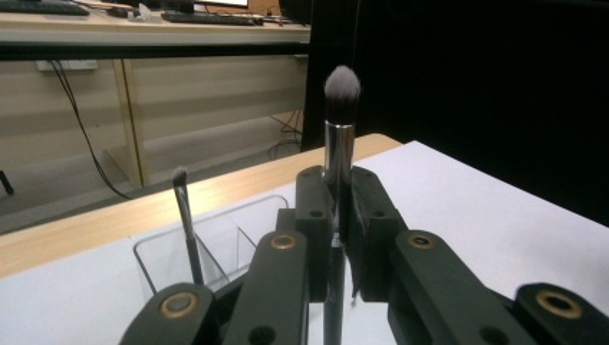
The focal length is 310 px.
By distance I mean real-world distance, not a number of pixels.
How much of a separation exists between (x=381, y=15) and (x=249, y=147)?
3.742 feet

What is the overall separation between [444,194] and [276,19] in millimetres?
1787

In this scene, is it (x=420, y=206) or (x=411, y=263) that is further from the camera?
(x=420, y=206)

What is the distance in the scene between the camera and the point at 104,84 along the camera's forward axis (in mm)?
1225

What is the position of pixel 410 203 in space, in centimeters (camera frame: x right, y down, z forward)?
(16.5, 4.9, 49.2)

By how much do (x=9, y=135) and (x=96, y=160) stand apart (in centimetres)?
41.3

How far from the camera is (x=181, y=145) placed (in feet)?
6.359

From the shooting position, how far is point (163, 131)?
1.495 meters

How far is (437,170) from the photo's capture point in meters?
0.603

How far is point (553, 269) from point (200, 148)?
6.069 feet

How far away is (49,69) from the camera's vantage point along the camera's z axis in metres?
1.085

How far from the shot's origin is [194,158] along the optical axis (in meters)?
1.845

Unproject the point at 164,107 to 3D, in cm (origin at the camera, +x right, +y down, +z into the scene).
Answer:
(-65.5, -30.4, 144.4)

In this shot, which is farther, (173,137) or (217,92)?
(173,137)

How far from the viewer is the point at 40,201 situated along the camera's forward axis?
1.369m

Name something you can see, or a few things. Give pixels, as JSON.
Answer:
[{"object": "makeup brush", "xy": [339, 130]}]

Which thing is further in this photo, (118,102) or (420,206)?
(118,102)

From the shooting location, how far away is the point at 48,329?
0.842ft
